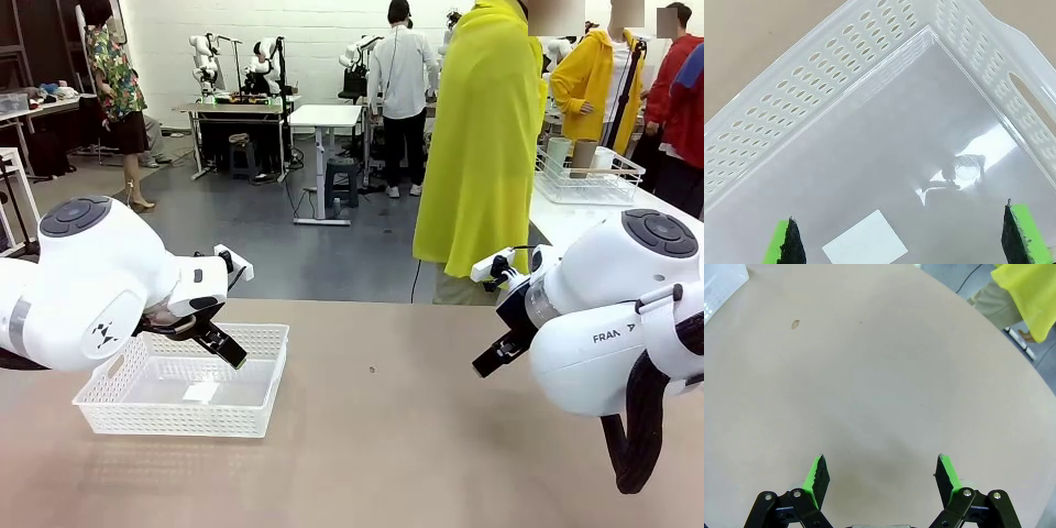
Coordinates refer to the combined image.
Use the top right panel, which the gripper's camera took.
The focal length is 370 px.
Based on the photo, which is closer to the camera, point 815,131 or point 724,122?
point 724,122

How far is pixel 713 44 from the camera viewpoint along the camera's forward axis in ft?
0.92

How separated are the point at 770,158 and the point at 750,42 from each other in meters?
0.09

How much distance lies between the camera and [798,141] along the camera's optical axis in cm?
26.3

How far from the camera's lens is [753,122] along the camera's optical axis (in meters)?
0.23

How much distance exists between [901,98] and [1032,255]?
163 millimetres

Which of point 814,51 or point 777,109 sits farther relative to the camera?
point 777,109

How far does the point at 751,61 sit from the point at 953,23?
15.6cm

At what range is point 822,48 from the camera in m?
0.20

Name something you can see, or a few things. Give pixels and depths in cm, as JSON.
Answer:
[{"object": "basket", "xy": [868, 20], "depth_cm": 20.6}]

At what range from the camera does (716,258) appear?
27.0 cm

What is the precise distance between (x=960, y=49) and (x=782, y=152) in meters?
0.14

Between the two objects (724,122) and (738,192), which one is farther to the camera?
(738,192)

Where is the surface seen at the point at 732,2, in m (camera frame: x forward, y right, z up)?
(0.281, -0.125, 0.107)

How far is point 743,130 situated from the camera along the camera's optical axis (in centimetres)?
22.5

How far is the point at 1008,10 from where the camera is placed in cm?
23.9

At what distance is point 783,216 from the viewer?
262mm

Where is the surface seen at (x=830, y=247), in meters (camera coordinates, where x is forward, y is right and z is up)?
(0.254, -0.035, -0.082)
